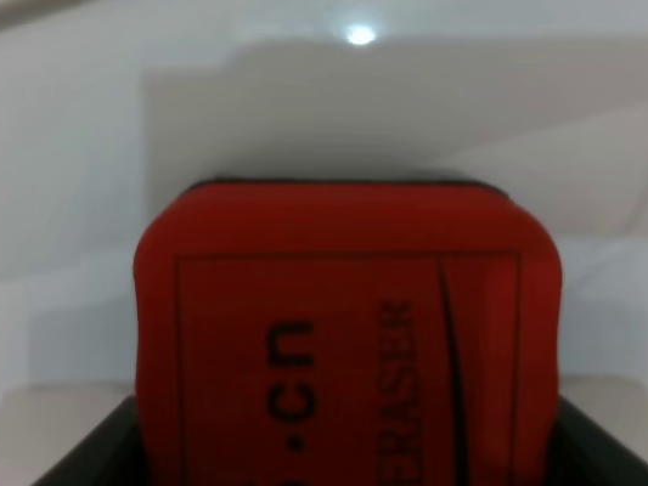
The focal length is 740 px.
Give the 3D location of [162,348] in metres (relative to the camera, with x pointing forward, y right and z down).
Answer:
(0.096, -0.021, 0.014)

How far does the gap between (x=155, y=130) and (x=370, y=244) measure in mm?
41

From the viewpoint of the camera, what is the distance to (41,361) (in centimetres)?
12.5

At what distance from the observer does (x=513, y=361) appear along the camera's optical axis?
99 mm

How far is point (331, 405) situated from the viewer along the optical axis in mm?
98

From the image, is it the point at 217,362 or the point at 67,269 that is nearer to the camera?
the point at 217,362

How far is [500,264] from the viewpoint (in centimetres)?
9.6

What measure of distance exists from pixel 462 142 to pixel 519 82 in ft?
0.04

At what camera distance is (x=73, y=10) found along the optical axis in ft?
0.36

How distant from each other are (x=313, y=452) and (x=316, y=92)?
2.07 inches

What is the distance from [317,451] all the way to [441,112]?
0.05 meters

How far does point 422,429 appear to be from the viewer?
0.326ft

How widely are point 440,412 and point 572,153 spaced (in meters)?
0.05

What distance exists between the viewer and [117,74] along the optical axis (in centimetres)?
11.2

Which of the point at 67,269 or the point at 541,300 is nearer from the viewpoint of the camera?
the point at 541,300

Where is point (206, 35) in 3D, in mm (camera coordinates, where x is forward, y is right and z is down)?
(110, -18, -31)

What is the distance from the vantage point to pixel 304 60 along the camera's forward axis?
111 millimetres

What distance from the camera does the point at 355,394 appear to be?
0.10 meters

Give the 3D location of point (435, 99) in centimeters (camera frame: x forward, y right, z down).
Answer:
(11.3, 1.7, -2.2)

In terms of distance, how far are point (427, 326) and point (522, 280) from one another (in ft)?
0.04

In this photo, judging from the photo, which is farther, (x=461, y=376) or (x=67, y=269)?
(x=67, y=269)
